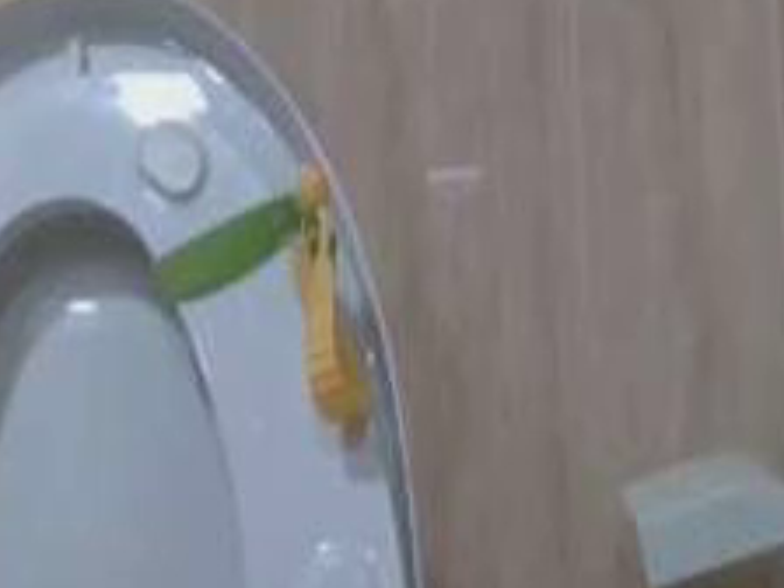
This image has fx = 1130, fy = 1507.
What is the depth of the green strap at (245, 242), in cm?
58.3
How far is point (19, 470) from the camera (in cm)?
64.4
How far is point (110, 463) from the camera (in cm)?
64.1
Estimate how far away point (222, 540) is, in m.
0.626
